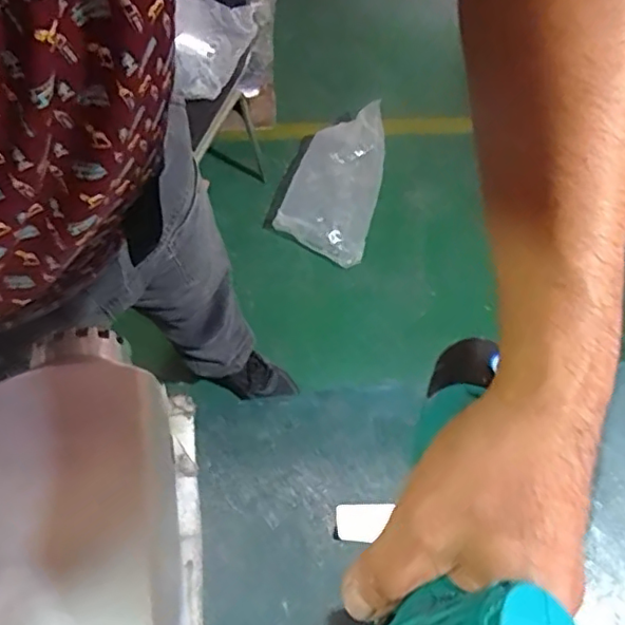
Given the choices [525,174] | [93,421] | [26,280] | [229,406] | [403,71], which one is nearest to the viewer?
[525,174]

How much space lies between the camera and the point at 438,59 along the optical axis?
1918mm

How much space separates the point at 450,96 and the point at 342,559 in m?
1.647

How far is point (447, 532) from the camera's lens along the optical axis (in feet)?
0.790

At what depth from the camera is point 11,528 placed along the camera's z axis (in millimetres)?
420

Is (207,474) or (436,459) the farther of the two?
(207,474)

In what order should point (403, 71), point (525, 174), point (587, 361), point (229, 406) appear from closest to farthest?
1. point (587, 361)
2. point (525, 174)
3. point (229, 406)
4. point (403, 71)

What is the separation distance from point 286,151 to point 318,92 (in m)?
0.212

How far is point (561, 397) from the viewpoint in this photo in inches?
9.11

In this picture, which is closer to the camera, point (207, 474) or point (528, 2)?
point (528, 2)

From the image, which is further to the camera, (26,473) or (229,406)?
(229,406)

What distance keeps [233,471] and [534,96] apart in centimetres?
49.4

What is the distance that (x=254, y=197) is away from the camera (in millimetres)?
1664

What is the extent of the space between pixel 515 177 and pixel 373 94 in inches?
66.10

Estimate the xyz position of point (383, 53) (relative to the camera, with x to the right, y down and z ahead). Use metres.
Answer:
(0.217, -0.789, 1.877)

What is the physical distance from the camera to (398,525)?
0.832 feet

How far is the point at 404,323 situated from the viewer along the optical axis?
56.05 inches

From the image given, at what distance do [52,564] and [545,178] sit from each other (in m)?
0.380

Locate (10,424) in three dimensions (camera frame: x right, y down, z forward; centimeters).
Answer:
(-22.5, 8.4, 46.0)

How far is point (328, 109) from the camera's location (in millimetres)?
1787

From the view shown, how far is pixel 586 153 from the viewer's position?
0.794ft

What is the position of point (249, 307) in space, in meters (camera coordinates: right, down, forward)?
(-0.159, -0.012, 1.561)

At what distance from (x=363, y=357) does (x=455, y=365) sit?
108.5 cm
